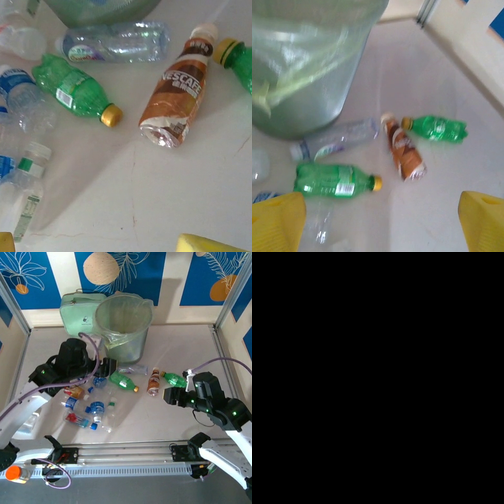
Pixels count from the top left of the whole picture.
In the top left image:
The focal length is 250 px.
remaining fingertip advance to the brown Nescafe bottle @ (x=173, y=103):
21 cm
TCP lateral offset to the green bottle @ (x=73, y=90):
Left 3 cm
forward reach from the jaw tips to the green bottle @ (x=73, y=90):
29 cm
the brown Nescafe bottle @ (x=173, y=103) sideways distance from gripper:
Right 9 cm
